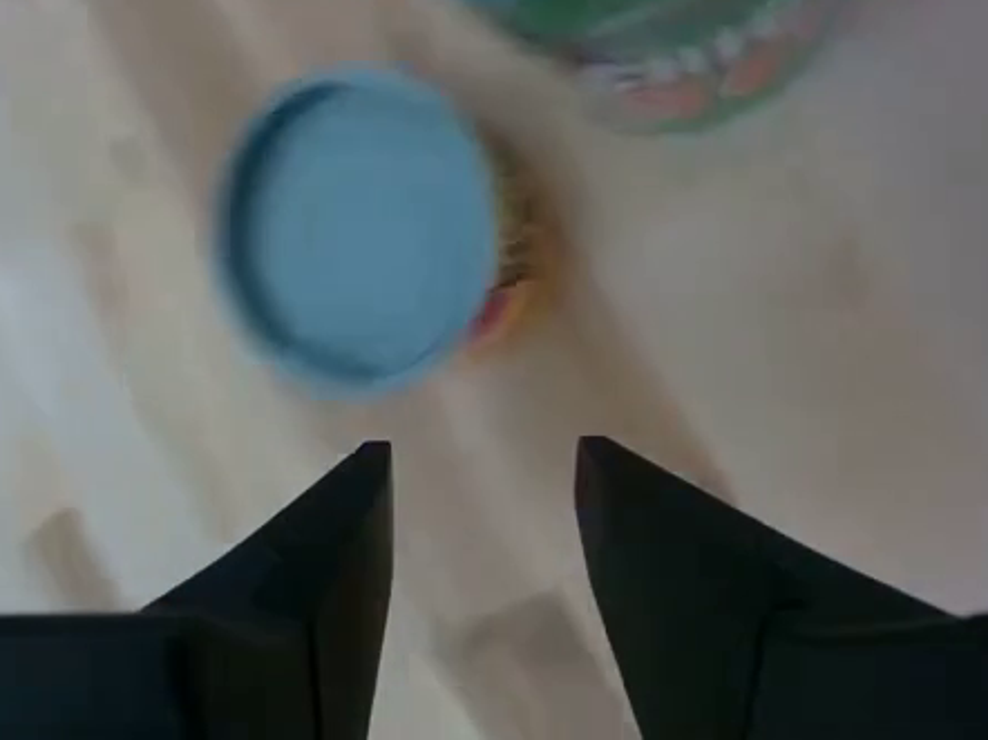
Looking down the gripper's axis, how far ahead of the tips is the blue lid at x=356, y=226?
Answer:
5.2 centimetres
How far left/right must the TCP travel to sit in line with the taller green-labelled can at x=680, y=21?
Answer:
2.1 centimetres right
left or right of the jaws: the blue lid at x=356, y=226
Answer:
Left
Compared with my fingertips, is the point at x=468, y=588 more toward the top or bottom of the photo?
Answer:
Bottom
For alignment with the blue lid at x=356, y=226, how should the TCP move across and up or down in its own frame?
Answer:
2.3 centimetres left / 2.7 centimetres up
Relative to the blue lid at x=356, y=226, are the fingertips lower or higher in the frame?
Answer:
Lower
